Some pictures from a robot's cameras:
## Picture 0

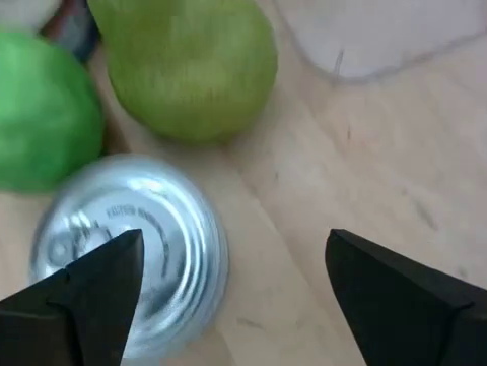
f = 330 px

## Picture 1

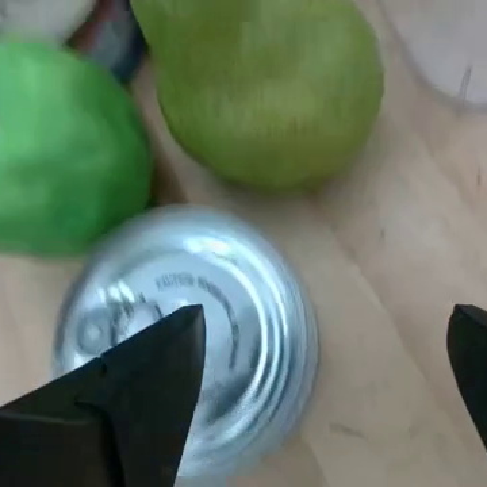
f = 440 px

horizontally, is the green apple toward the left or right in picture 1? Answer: left
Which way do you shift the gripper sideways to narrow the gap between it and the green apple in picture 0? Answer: left
